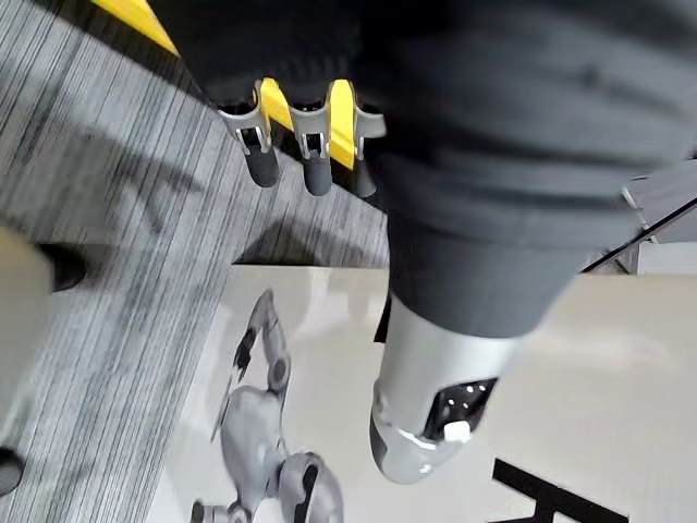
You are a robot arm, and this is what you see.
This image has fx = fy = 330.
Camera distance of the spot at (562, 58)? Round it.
Approximately 4cm.
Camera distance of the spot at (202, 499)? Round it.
Approximately 42cm.
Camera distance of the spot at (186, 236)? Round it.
Approximately 61cm.
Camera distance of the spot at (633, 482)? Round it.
Approximately 15cm.
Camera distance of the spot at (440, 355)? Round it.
Approximately 6cm.
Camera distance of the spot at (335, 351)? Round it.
Approximately 32cm.
